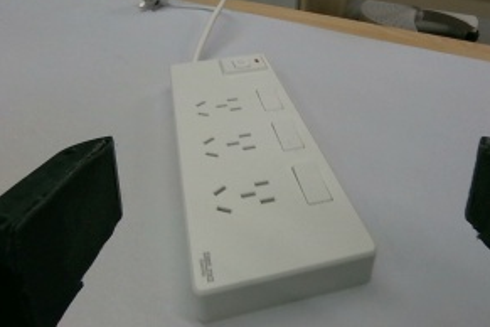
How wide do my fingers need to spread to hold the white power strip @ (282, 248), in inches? 3.2 in
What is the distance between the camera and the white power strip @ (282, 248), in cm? 16.9 cm
